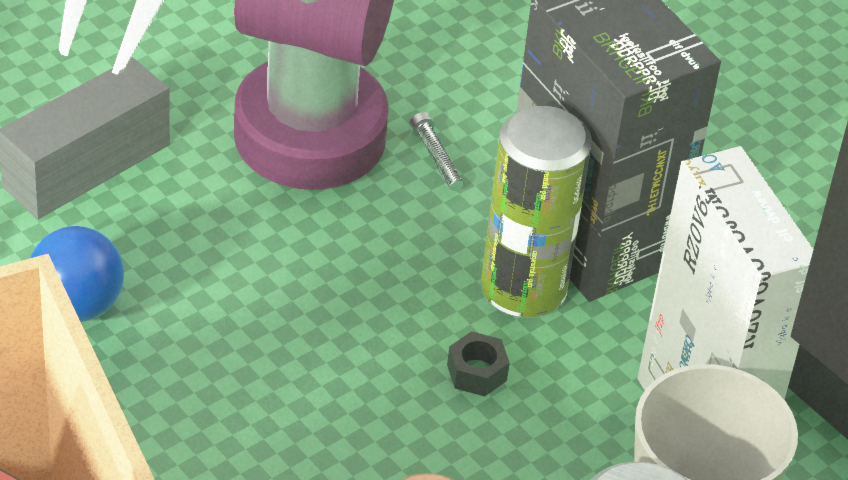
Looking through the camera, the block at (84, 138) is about 153 cm away.
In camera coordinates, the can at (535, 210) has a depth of 145 cm.
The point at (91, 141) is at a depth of 154 cm.
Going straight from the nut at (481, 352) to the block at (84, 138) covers 28 cm.
